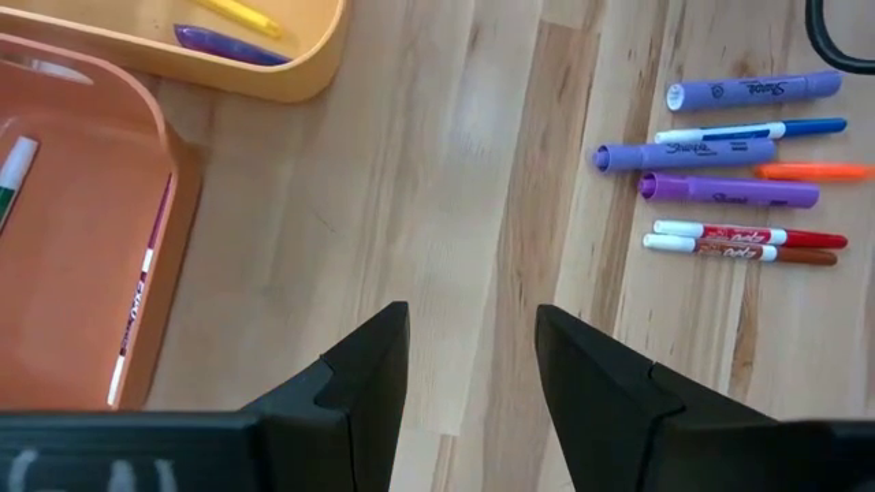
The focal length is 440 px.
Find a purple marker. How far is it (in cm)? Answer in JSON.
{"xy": [703, 94], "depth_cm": 29.1}
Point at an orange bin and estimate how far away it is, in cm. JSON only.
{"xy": [111, 157], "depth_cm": 25.6}
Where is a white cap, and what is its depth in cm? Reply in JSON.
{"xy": [658, 241], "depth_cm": 29.2}
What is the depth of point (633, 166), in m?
0.287
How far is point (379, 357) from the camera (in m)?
0.074
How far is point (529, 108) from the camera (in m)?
0.292
